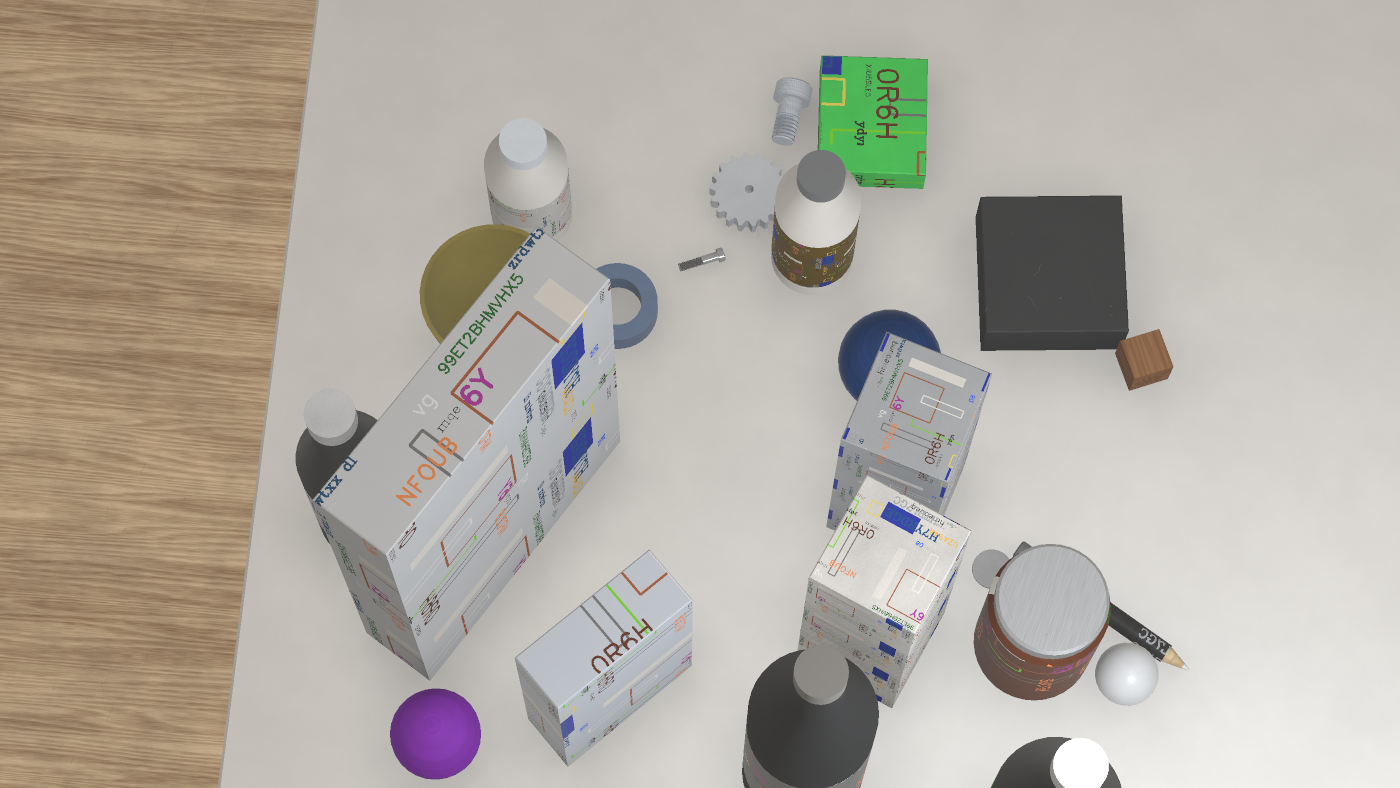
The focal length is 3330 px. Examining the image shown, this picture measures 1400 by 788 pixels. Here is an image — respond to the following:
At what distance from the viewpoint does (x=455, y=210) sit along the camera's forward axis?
221.0cm

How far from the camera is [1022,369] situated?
2180mm

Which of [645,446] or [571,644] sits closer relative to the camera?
[571,644]

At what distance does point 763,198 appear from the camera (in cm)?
220.0

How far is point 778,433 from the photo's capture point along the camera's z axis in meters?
2.167

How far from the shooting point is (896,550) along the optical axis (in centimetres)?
192.2

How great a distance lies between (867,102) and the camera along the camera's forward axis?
2.204 metres

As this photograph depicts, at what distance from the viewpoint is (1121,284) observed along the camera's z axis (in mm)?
2155

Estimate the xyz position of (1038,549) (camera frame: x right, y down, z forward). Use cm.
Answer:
(20.5, 9.4, 201.3)

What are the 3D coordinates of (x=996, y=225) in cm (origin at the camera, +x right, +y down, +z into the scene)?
(19.3, -11.0, 216.6)

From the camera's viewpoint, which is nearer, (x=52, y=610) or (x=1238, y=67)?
(x=1238, y=67)

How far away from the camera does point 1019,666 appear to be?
80.02 inches

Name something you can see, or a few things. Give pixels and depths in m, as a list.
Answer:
- ball (435, 733): 2.051 m
- box (1051, 273): 2.157 m

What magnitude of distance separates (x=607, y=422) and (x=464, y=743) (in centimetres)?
21.9

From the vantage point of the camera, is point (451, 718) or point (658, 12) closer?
point (451, 718)

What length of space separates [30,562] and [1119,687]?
1.223 meters

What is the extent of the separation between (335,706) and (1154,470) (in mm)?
549

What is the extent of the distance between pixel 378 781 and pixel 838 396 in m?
0.388
